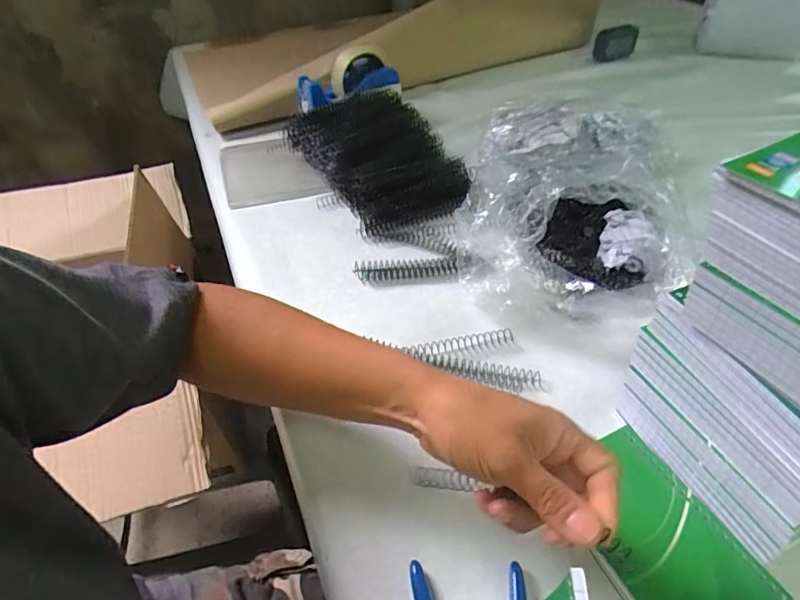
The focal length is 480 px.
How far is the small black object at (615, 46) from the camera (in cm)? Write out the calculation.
Opposite edges: (593, 43), (636, 43)
Actual span ≈ 8.1 cm
Apparent span = 636 - 593 = 43 px
Depth = focal length × actual span / apparent span = 480 × 8.1 / 43 = 90.4 cm
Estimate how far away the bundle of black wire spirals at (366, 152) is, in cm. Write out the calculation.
Opposite edges: (330, 102), (440, 218)
Actual span ≈ 20.9 cm
Apparent span = √((440 - 330)² + (218 - 102)²) = 160 px
Depth = focal length × actual span / apparent span = 480 × 20.9 / 160 = 62.7 cm
